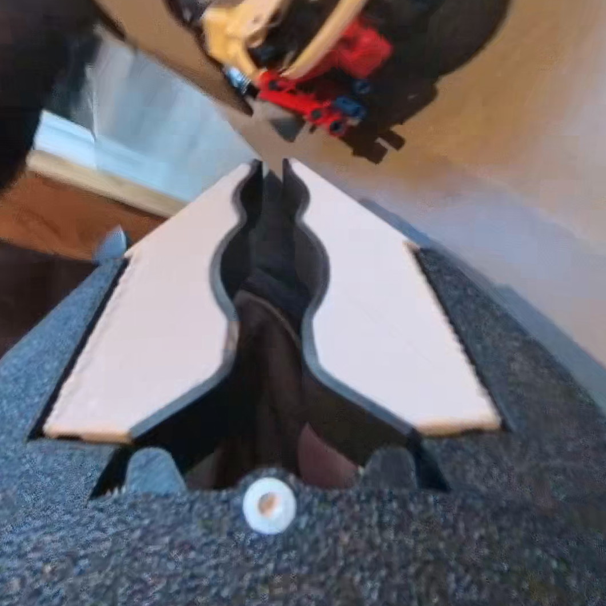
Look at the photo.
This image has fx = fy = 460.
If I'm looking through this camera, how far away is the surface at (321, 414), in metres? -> 0.078m.
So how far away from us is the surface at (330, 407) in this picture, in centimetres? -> 7.6cm.
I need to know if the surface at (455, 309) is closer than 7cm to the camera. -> No.
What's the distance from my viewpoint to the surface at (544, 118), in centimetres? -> 12.6cm.
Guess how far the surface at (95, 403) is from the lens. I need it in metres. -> 0.069m.
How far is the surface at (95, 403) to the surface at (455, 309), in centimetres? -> 6.2cm.
